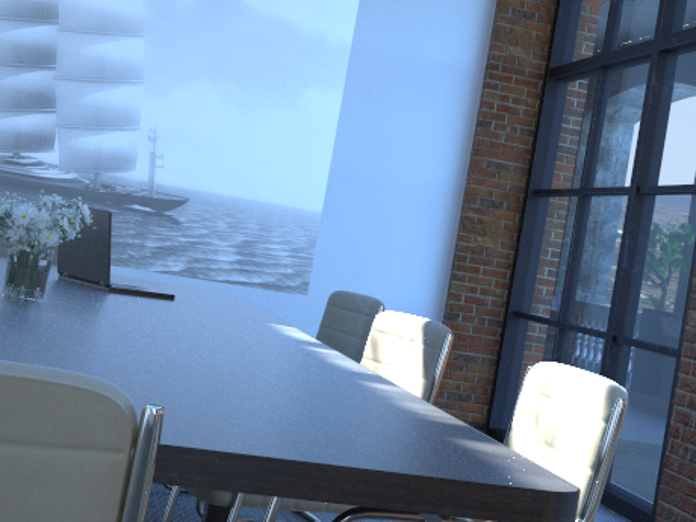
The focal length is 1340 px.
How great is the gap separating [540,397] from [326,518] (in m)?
2.77

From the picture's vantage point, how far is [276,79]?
884cm

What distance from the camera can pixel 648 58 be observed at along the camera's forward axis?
298 inches

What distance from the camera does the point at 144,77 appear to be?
8679 millimetres

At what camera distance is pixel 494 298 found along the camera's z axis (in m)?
9.08

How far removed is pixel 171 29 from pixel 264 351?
565 cm

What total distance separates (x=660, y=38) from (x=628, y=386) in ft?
6.32

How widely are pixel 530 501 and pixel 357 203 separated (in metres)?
7.15

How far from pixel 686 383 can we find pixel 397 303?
12.5 feet

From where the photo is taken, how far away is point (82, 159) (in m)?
8.62

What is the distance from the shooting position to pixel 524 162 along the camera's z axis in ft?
29.8

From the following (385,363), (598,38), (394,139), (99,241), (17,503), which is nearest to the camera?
(17,503)

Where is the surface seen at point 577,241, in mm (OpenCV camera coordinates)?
(1409, -119, 8167)

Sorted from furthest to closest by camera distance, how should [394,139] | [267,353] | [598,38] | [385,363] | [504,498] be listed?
1. [394,139]
2. [598,38]
3. [385,363]
4. [267,353]
5. [504,498]

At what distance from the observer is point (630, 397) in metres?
7.08

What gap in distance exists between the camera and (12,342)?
2.69m

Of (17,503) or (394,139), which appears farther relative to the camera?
(394,139)

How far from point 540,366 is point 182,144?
5994mm

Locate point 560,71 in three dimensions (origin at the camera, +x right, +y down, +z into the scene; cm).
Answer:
(142, -126, 883)

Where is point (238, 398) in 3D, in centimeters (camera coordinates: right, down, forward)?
(-19, 24, 236)

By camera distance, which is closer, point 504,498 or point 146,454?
point 146,454

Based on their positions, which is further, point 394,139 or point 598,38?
point 394,139

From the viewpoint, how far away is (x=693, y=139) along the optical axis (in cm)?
680
